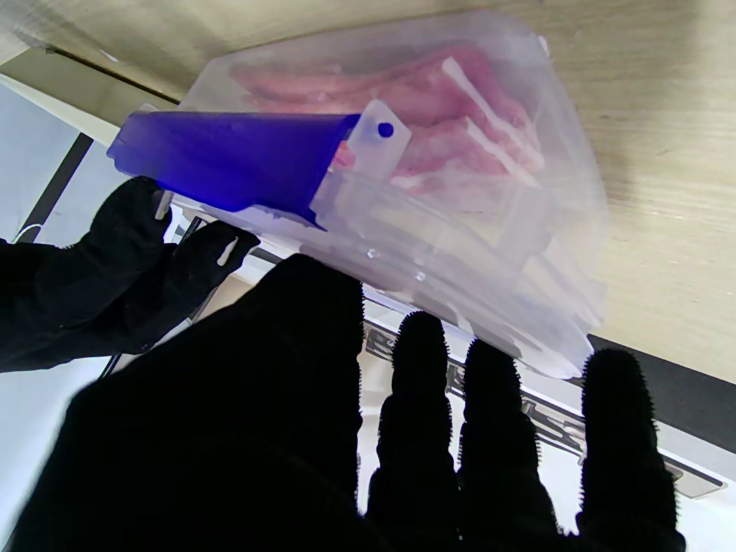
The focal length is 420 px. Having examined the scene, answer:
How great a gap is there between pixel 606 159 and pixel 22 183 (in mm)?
875

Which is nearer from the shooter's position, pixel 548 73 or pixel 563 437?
pixel 548 73

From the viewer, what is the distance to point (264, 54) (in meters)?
0.167

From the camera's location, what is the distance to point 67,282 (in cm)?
13.7

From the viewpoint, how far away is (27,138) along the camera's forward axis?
2.288ft

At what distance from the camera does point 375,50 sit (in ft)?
0.416

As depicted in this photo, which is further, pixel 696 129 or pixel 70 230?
pixel 70 230

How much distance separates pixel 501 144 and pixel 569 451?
1.447 feet

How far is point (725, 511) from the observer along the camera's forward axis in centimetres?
36.8

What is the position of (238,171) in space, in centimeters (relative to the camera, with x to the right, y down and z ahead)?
(-3.2, -2.6, 10.6)

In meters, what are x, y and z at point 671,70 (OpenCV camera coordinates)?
(0.072, -0.049, 0.097)

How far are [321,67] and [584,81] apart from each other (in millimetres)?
85

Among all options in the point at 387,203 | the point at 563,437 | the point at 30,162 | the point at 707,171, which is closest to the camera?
the point at 387,203

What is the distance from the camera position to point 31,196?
0.715m

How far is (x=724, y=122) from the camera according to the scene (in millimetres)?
103

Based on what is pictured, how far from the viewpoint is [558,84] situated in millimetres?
110

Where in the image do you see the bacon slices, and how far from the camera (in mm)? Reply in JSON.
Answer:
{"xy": [444, 107], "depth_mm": 113}
